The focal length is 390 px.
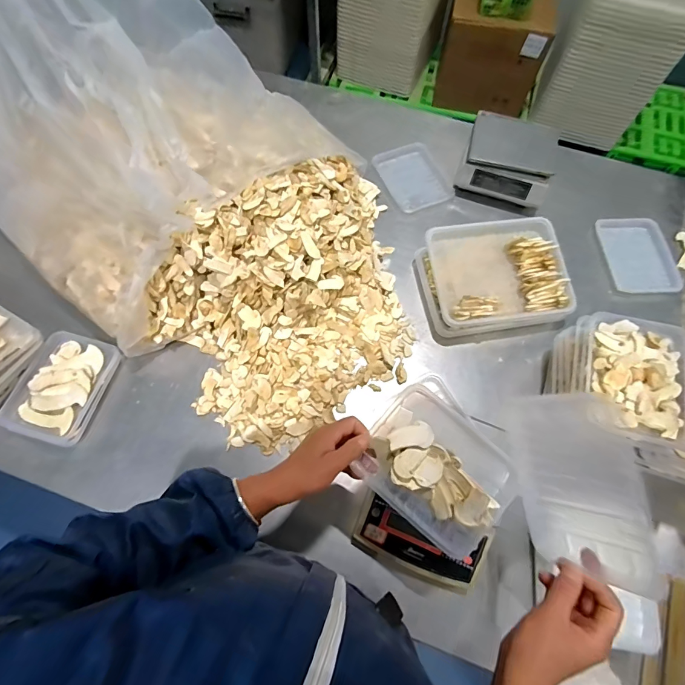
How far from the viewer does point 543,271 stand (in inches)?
29.56

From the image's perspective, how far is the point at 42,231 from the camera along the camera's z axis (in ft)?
2.32

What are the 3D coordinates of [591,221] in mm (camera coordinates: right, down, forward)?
(564, -275, 884)

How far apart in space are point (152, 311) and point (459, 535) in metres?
0.60

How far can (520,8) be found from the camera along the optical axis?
163.4cm

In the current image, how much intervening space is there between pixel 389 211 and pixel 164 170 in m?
0.47

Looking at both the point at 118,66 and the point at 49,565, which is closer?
the point at 49,565

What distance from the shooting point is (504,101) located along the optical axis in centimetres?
197.9

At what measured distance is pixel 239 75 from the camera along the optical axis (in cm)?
81.1

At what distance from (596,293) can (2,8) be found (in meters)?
1.20

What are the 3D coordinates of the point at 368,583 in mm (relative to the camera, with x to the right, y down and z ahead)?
(41, 374, 607)

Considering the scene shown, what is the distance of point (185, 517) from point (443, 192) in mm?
823

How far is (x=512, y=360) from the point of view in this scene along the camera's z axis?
75.0 centimetres

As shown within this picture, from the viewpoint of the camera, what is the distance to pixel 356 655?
0.24 m

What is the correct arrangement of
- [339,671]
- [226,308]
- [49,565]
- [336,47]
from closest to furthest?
1. [339,671]
2. [49,565]
3. [226,308]
4. [336,47]

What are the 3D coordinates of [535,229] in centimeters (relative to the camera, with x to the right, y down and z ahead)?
(38.4, -22.5, 77.8)

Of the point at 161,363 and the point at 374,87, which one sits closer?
the point at 161,363

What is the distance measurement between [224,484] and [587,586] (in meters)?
0.39

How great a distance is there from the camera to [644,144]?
1.94 metres

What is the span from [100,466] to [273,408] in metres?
0.31

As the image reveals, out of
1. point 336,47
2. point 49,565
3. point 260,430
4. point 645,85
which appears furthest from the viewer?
point 336,47

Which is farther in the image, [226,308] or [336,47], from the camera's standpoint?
[336,47]

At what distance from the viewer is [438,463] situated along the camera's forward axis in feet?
1.50
